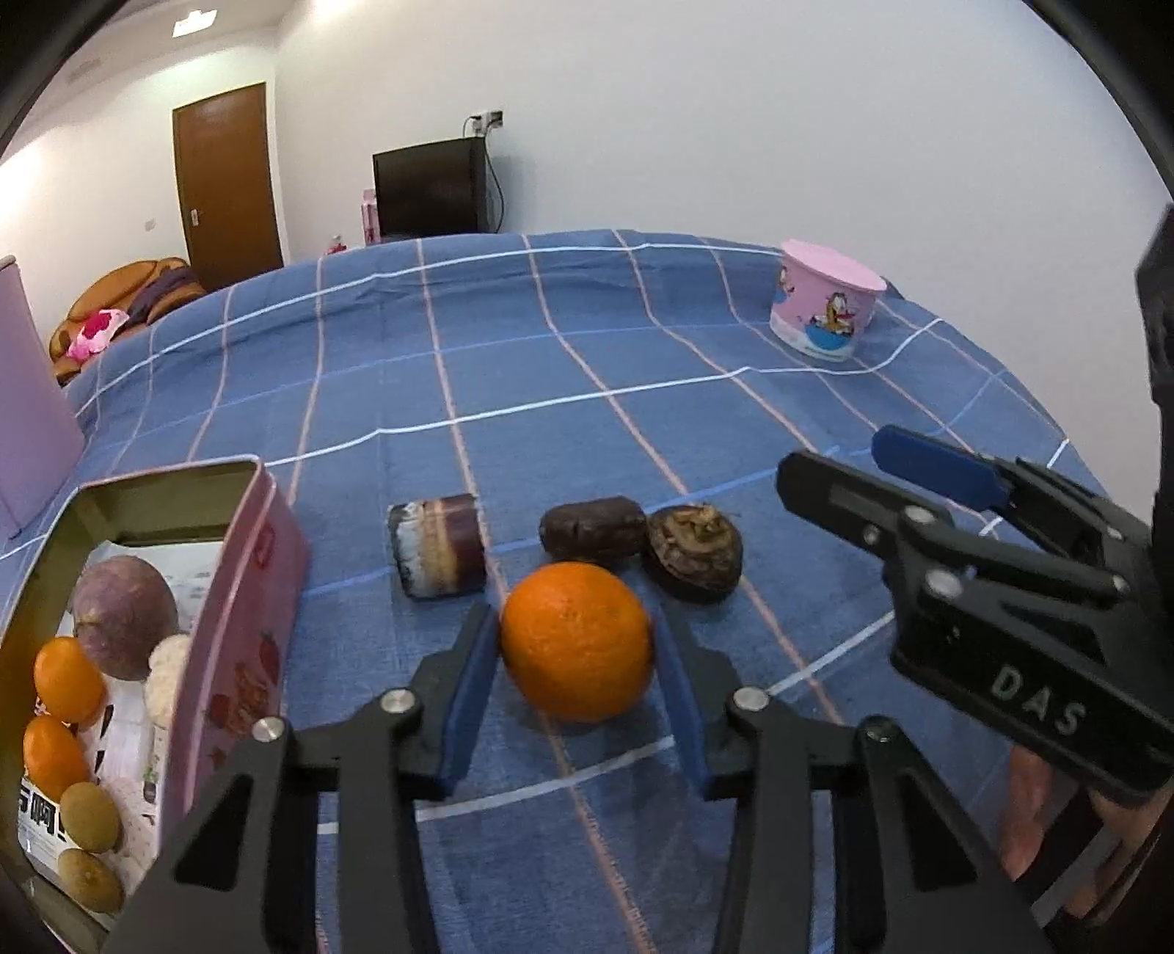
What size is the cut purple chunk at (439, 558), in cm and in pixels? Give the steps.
True size ~ 3.3 cm
Edges: (429, 500), (446, 597)
Size in the image = sqrt((446 - 429)**2 + (597 - 500)**2) = 98 px
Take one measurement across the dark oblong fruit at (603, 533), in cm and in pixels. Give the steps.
True size ~ 3.7 cm
Edges: (540, 542), (646, 528)
Size in the image = sqrt((646 - 540)**2 + (542 - 528)**2) = 107 px
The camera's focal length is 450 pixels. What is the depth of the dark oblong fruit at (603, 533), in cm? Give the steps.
Depth = focal length * true size / size in the image = 450 * 3.7 / 107 = 15.6 cm
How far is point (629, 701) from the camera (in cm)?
10.7
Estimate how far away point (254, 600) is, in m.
0.116
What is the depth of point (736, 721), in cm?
7.1
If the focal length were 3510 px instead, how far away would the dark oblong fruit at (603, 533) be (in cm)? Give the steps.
Depth = focal length * true size / size in the image = 3510 * 3.7 / 107 = 121.4 cm
